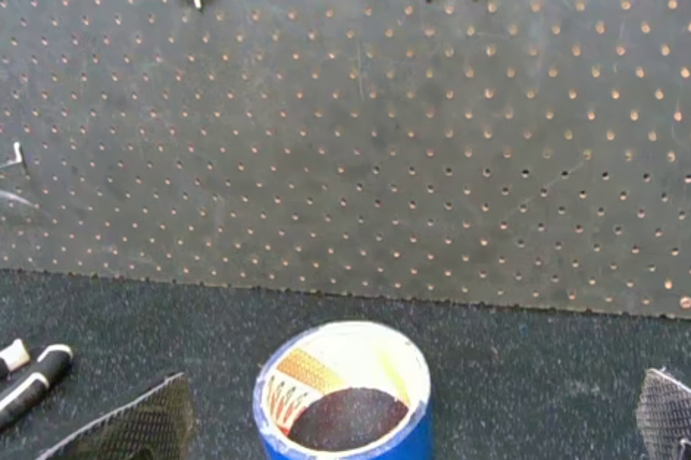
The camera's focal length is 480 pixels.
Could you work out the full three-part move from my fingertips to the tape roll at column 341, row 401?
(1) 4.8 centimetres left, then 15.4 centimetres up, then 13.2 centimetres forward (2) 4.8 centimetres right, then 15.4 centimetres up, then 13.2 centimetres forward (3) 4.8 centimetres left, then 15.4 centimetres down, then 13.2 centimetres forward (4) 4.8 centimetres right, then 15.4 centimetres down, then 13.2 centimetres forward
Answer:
3
